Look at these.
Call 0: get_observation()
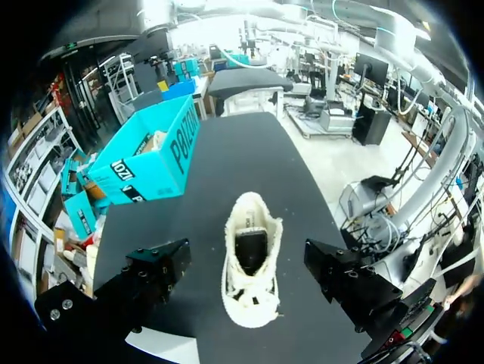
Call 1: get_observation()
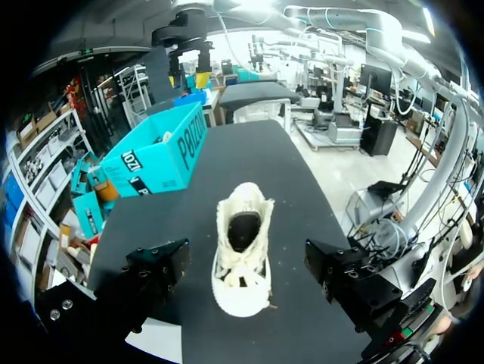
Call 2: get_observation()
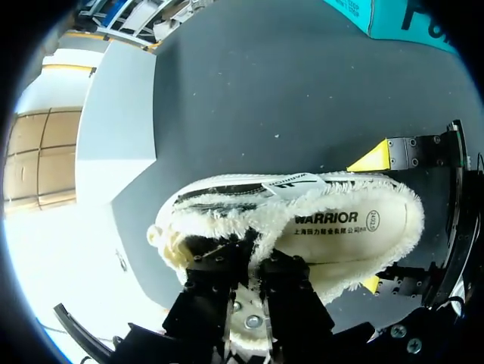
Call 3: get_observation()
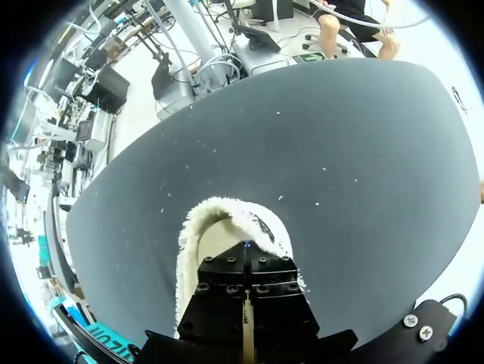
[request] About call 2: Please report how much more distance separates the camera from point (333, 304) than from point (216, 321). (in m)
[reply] 0.081 m
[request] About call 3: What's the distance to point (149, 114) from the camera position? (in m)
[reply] 1.099 m
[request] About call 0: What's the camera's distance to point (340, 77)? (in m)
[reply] 1.672 m
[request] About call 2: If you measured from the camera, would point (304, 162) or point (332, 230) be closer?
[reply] Point (332, 230)
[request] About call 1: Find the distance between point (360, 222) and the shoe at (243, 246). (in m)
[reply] 1.016 m
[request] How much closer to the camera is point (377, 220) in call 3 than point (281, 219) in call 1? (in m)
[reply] 0.228 m
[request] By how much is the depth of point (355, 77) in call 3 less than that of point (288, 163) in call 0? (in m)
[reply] 0.339 m
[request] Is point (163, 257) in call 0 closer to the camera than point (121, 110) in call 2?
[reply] Yes
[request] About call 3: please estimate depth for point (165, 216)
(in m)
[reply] 0.144 m
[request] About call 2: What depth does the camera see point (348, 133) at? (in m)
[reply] 0.115 m
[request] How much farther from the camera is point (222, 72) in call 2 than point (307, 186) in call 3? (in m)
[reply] 0.042 m
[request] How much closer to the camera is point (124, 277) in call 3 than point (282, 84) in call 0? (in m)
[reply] 0.960 m
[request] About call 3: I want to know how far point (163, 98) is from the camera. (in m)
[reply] 0.708 m
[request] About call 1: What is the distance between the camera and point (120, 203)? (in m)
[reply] 0.428 m
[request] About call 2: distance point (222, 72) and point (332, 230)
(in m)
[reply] 0.217 m
